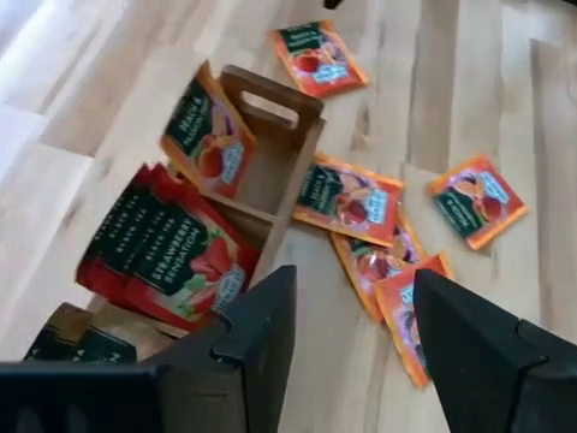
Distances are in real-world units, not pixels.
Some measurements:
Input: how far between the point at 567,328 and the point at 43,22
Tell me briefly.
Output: That's roughly 47.8 cm.
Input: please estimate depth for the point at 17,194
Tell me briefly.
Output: The depth is 26.8 cm.
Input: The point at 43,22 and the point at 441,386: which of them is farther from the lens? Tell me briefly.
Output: My answer is the point at 43,22.
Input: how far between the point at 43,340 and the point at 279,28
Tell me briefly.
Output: It's about 30.5 cm.
